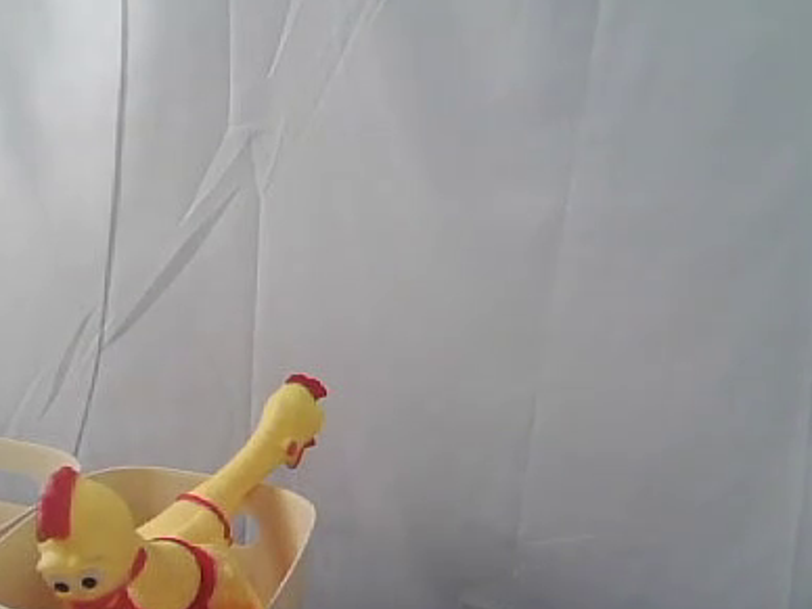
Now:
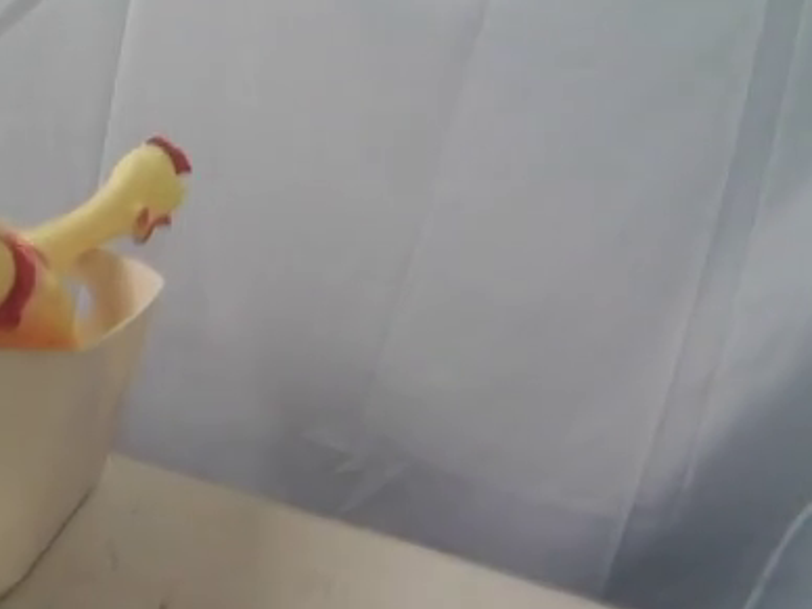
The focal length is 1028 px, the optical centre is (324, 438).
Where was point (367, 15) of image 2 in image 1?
[461, 242]
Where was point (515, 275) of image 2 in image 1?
[632, 440]
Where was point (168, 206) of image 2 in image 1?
[312, 431]
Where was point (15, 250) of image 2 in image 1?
[199, 556]
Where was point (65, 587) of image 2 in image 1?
out of view
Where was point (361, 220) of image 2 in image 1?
[482, 411]
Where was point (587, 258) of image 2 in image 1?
[697, 418]
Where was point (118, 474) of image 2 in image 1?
out of view
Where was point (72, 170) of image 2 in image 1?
[228, 400]
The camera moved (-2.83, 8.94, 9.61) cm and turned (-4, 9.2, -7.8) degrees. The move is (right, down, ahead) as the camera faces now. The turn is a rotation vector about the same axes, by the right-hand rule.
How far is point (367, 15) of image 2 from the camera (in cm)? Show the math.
Same point in image 1: (461, 242)
Lens distortion: small
Corrected for the turn = (461, 242) rotated by (4, -9.2, 7.8) degrees = (327, 178)
Disparity in y = 178 - 15 = 163 px
Pixels from centre = 178 - 438 = -260 px
Depth = (focal length * move down - pixels from centre * move ahead) / disparity = (1028 * 8.94 - (-260) * 9.61) / 163 = (9190.32 - (-2498.6)) / 163 = 11688.92 / 163 = 71.7 cm
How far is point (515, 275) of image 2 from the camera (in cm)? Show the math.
Same point in image 1: (632, 440)
Lens distortion: small
Corrected for the turn = (632, 440) rotated by (4, -9.2, 7.8) degrees = (461, 399)
Disparity in y = 399 - 275 = 124 px
Pixels from centre = 399 - 438 = -39 px
Depth = (focal length * move down - pixels from centre * move ahead) / disparity = (1028 * 8.94 - (-39) * 9.61) / 124 = (9190.32 - (-374.79)) / 124 = 9565.11 / 124 = 77.1 cm
